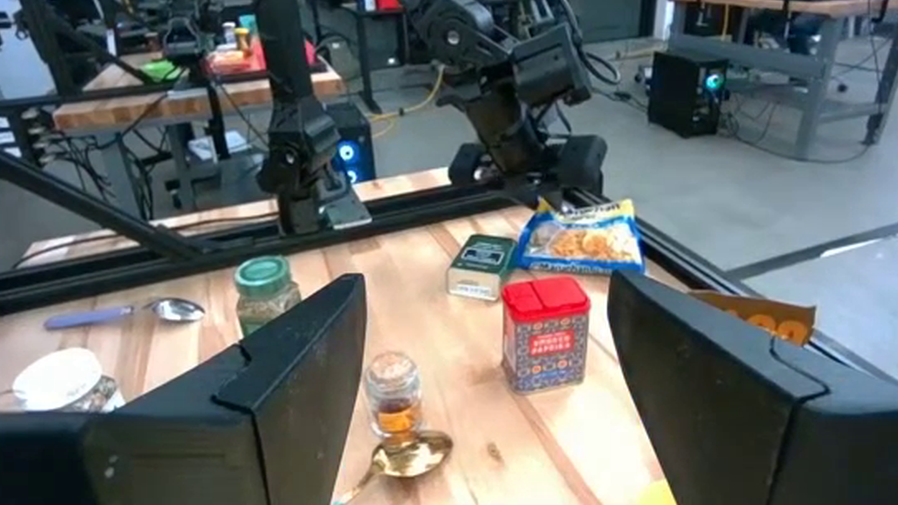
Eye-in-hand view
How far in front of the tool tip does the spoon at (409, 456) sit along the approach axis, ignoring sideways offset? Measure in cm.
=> The spoon at (409, 456): 19.8cm.
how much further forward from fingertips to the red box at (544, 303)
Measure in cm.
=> 27.3cm.
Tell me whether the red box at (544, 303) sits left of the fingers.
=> nope
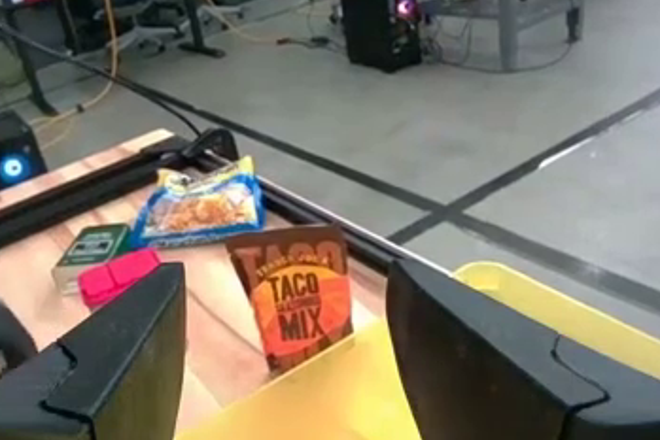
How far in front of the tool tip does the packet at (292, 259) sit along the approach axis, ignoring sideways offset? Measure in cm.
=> The packet at (292, 259): 27.4cm.
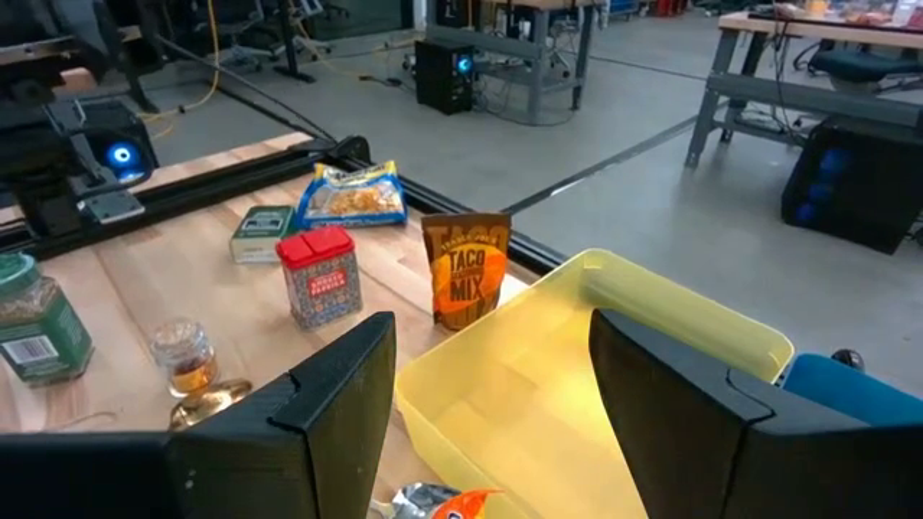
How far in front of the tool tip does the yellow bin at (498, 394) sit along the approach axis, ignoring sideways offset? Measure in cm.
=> The yellow bin: 23.3cm.
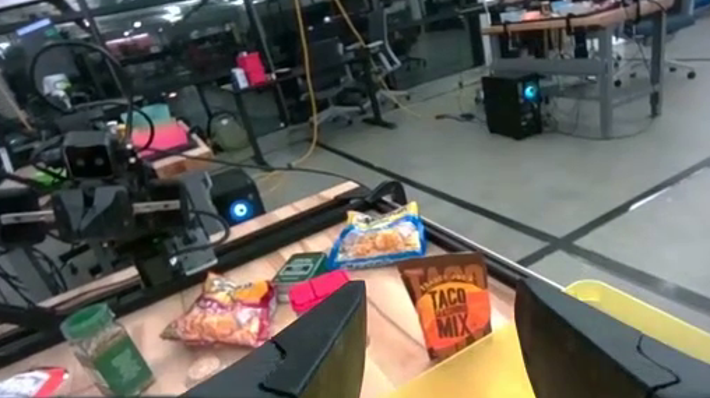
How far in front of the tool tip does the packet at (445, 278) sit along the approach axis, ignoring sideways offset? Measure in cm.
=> The packet at (445, 278): 27.3cm.
